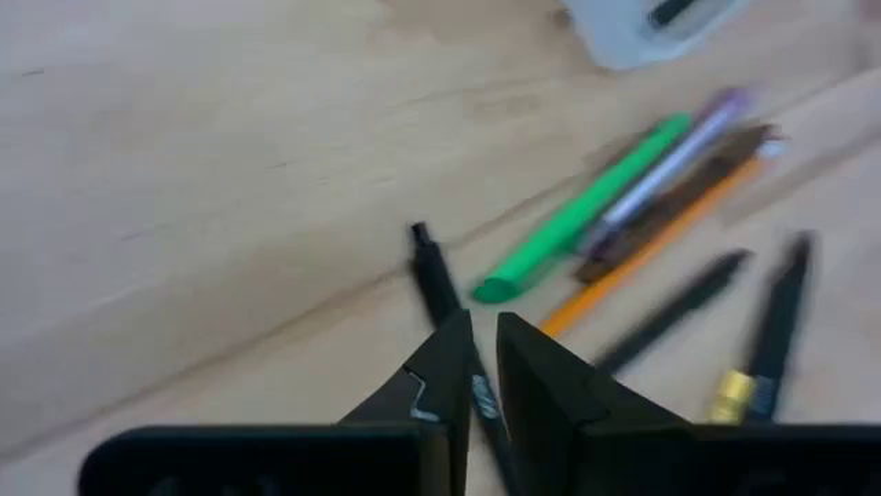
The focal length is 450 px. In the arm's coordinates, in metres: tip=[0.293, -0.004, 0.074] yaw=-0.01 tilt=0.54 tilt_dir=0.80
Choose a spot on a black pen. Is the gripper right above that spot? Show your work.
Black pen: at (434, 281)
Going straight down, the gripper lands at: (387, 304)
Error right in the image ≈ 0.019 m
Error up in the image ≈ 0.010 m
Image right, in the arm's axes = (cos(yaw), sin(yaw)) = (cos(-0.01), sin(-0.01)) = (1.000, -0.010)
Image up, in the arm's axes = (-sin(yaw), cos(yaw)) = (0.010, 1.000)
Move = error right × image right + error up × image up = 0.019 × (1.000, -0.010) + 0.010 × (0.010, 1.000) = (0.019, 0.010) m
New position = tip + move = (0.293, -0.004) + (0.019, 0.010) = (0.312, 0.006) m
Length of the move = √(0.019² + 0.010²) = 0.021 m
Lined up (within 0.02 m)? 0.021 ≥ 0.02, so no
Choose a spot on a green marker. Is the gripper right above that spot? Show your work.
Green marker: at (585, 207)
Going straight down, the gripper lands at: (387, 304)
Error right in the image ≈ 0.094 m
Error up in the image ≈ 0.046 m
Image right, in the arm's axes = (cos(yaw), sin(yaw)) = (cos(-0.01), sin(-0.01)) = (1.000, -0.010)
Image up, in the arm's axes = (-sin(yaw), cos(yaw)) = (0.010, 1.000)
Move = error right × image right + error up × image up = 0.094 × (1.000, -0.010) + 0.046 × (0.010, 1.000) = (0.094, 0.045) m
New position = tip + move = (0.293, -0.004) + (0.094, 0.045) = (0.387, 0.041) m
Length of the move = √(0.094² + 0.045²) = 0.104 m
Lined up (within 0.02 m)? 0.104 ≥ 0.02, so no
